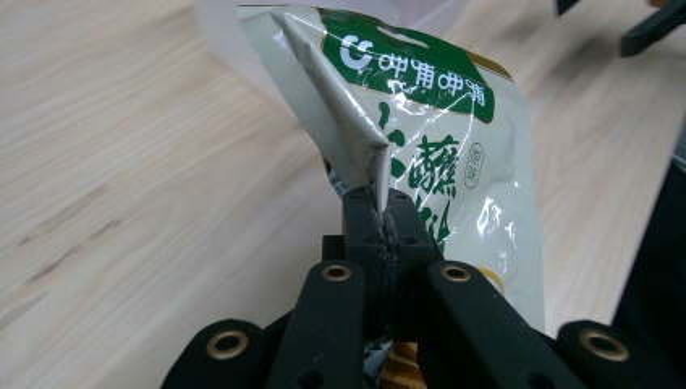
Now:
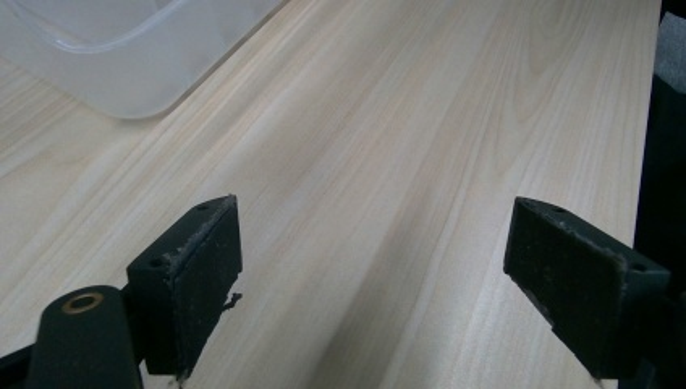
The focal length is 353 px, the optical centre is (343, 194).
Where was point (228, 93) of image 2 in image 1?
hidden
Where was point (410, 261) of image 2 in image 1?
hidden
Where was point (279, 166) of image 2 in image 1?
hidden
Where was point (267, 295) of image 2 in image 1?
hidden
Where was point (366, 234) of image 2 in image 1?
hidden
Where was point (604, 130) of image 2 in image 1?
[623, 190]
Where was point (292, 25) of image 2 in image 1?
hidden
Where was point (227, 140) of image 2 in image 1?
hidden
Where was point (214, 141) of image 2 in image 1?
hidden
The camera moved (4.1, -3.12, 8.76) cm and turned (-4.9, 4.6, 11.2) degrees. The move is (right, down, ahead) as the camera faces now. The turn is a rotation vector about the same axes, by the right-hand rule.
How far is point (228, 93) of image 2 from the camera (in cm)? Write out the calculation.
In image 1: hidden, so can't triangulate
Depth by eye ≈ 18.2 cm
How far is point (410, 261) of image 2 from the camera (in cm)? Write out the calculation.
In image 1: hidden, so can't triangulate
Depth by eye ≈ 15.2 cm
